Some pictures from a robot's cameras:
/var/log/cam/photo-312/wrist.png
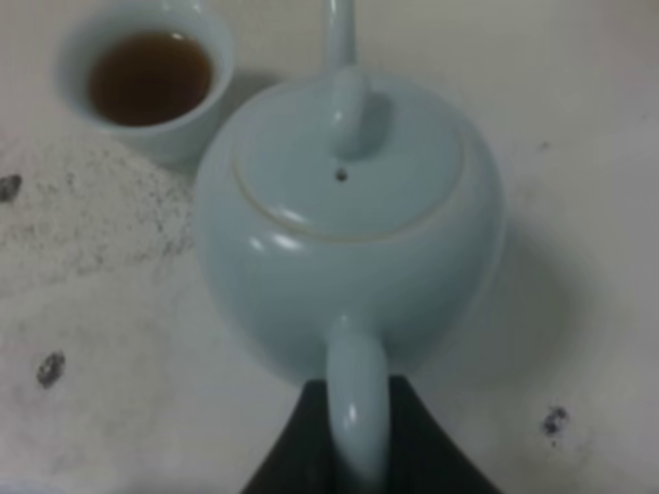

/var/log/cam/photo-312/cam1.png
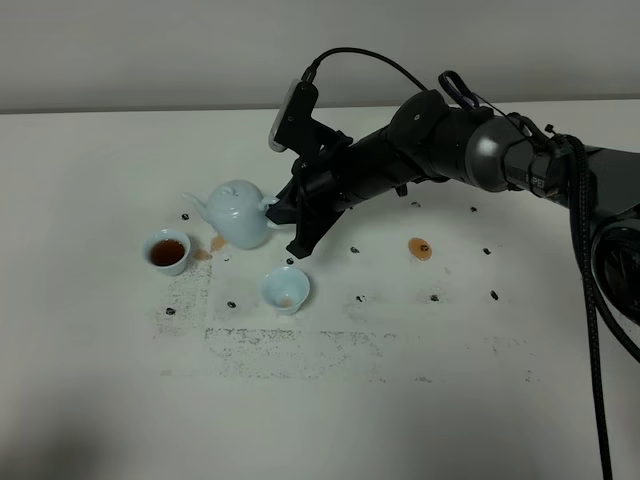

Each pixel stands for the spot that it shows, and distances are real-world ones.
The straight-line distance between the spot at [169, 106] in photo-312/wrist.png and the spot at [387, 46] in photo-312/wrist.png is 96 millimeters.
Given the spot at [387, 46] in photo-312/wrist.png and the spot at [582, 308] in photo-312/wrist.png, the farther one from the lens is the spot at [387, 46] in photo-312/wrist.png.
